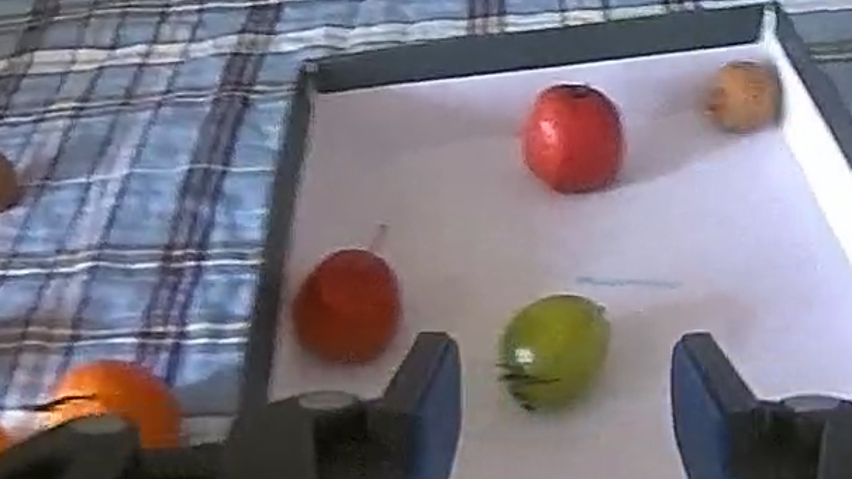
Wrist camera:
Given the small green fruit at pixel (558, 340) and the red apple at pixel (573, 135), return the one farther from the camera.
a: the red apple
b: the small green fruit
a
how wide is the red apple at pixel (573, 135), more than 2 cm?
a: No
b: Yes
b
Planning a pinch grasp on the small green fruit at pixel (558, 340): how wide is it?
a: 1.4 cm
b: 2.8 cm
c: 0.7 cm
b
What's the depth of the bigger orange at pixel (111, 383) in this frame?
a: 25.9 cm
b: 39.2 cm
a
